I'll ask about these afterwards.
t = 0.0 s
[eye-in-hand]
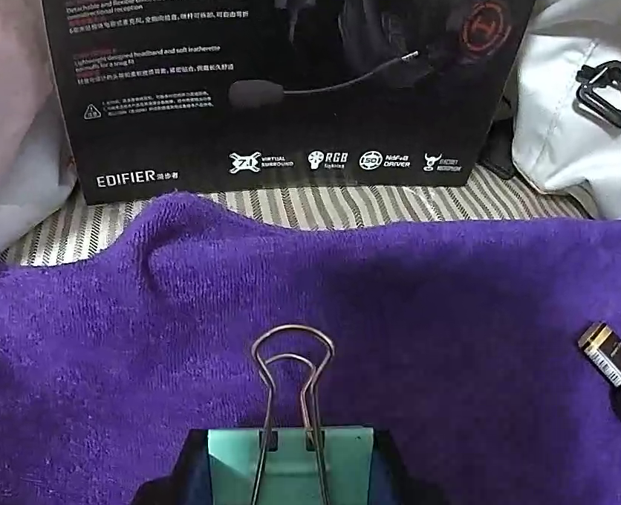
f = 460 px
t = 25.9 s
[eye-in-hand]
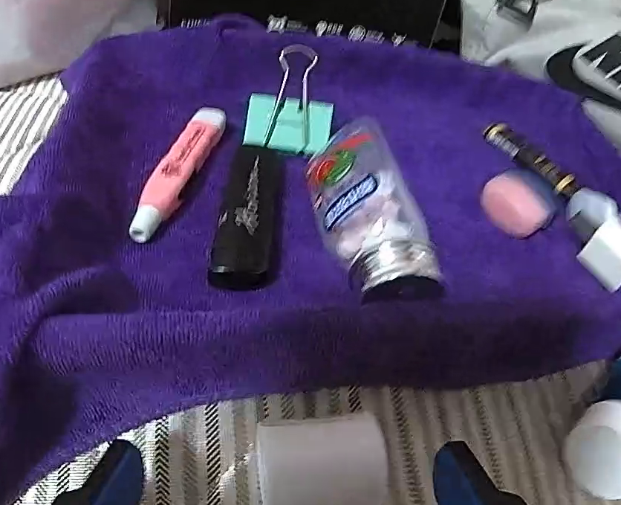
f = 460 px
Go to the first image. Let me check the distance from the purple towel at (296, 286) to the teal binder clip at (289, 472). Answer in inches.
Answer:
3
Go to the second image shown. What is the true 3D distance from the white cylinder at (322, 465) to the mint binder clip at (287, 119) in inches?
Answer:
6
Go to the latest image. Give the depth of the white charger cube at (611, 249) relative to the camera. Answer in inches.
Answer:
8
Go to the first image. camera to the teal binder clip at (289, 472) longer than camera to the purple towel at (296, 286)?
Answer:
no
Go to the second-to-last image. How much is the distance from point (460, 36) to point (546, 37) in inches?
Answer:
3
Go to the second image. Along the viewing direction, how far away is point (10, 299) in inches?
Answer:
4
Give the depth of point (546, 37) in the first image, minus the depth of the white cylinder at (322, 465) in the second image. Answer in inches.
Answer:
4
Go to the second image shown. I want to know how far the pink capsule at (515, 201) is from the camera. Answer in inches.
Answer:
8
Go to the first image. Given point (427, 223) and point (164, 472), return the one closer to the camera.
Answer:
point (164, 472)
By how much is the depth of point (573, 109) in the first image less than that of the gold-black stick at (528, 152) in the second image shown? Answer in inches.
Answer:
2
